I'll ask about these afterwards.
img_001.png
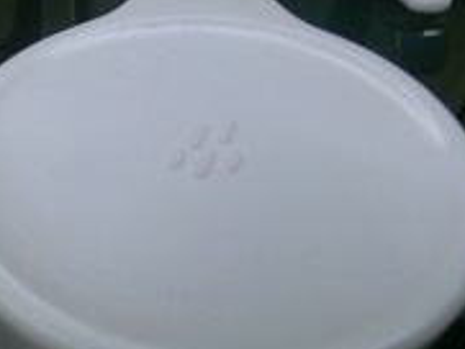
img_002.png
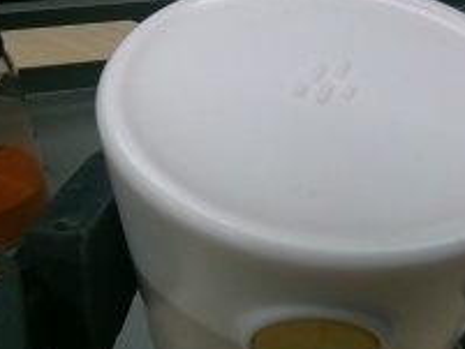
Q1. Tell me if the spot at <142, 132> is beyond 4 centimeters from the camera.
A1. yep

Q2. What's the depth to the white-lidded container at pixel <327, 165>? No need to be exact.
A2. Somewhere near 6 centimeters.

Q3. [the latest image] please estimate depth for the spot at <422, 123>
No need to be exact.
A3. Maybe 6 centimeters.

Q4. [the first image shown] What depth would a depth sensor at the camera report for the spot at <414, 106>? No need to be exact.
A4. Approximately 8 centimeters.

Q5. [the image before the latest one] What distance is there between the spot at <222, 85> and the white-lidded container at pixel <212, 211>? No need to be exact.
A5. About 2 centimeters.

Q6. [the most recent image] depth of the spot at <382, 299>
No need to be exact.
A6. Looks like 6 centimeters.

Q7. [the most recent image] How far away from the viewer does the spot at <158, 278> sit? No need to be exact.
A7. It's about 7 centimeters away.

